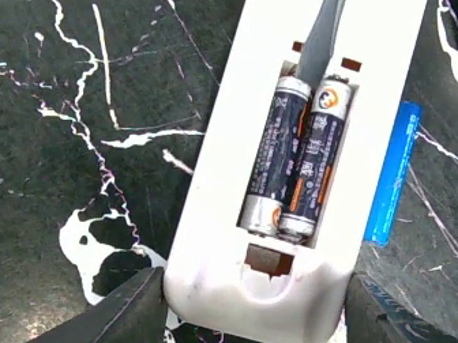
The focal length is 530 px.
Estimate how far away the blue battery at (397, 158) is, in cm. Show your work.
True span ≈ 4.2 cm
Opposite edges: (374, 243), (413, 104)
Apparent span = √((413 - 374)² + (243 - 104)²) = 144 px
Distance from the camera = focal length × true span / apparent span = 530 × 4.2 / 144 = 15.5 cm
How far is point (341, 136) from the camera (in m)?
0.14
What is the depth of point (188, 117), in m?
0.15
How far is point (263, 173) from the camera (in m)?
0.14
